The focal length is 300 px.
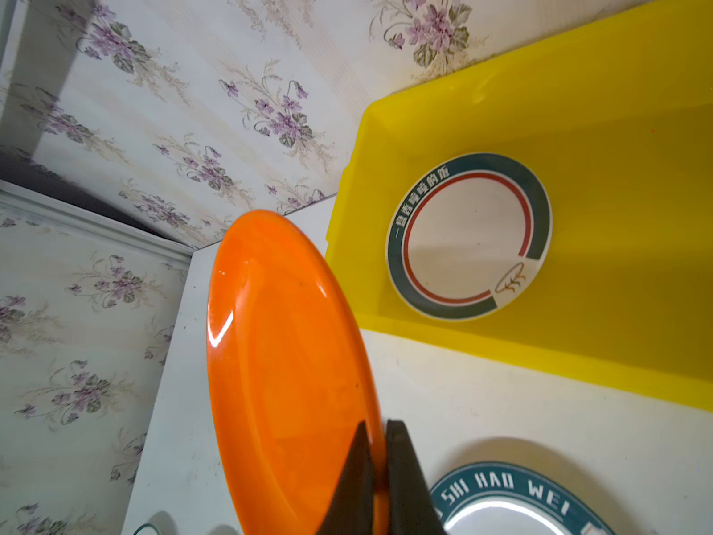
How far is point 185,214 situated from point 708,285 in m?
0.820

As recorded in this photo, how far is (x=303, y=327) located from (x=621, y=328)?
0.813 ft

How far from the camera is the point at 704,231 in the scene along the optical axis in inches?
8.09

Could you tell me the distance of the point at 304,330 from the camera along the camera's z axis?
13.2cm

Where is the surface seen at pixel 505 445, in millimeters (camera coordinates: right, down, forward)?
(130, 144, 253)

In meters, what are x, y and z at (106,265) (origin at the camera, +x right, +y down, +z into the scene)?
(-0.563, -0.005, 0.719)

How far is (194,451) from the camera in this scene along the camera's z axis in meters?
0.546

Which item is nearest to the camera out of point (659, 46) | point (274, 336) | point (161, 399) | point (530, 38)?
point (274, 336)

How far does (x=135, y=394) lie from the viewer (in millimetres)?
725

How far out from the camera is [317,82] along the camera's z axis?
1.249ft

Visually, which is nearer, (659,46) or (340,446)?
(340,446)

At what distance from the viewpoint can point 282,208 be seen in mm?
612

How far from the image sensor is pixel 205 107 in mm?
447

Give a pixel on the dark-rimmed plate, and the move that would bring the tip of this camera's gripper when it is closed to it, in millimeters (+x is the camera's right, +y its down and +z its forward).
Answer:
[469,236], offset (115, -80, 218)

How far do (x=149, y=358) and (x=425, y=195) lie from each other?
75.5 cm

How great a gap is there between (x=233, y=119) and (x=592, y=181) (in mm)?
462

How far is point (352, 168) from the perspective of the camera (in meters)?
0.340

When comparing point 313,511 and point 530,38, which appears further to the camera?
point 530,38
